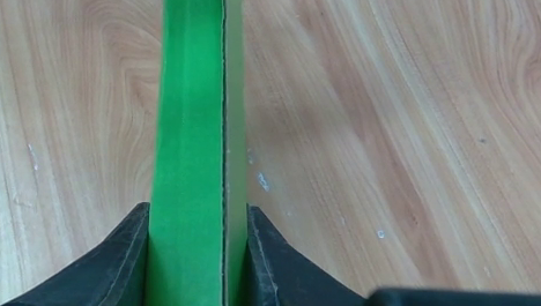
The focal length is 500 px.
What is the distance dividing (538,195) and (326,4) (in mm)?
127

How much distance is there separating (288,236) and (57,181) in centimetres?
10.2

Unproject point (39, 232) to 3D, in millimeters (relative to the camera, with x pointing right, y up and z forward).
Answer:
(-97, -34, 197)

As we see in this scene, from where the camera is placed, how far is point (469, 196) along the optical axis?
227mm

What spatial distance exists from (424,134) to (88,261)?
0.176 meters

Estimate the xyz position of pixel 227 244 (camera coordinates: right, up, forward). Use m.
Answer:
(-0.009, -0.019, 0.105)

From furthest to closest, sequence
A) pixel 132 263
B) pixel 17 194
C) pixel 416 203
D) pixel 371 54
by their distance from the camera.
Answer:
1. pixel 371 54
2. pixel 416 203
3. pixel 17 194
4. pixel 132 263

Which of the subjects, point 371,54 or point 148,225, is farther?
point 371,54

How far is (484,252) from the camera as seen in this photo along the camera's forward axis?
8.67 inches

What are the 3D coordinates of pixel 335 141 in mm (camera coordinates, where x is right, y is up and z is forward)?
(28, 5, 227)

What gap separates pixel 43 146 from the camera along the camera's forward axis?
0.209 metres

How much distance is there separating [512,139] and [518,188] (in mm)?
23

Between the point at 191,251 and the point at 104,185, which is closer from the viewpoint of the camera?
the point at 191,251

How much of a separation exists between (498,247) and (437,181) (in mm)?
36

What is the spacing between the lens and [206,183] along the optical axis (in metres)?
0.116

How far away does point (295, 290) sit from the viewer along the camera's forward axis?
8.4cm

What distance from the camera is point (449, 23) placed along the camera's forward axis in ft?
0.833

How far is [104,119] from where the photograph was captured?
8.53 inches

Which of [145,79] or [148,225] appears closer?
[148,225]

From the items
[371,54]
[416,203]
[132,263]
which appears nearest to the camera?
[132,263]

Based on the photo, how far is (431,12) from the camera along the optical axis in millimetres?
255

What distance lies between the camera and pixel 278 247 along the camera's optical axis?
107mm

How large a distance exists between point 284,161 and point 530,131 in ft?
0.365
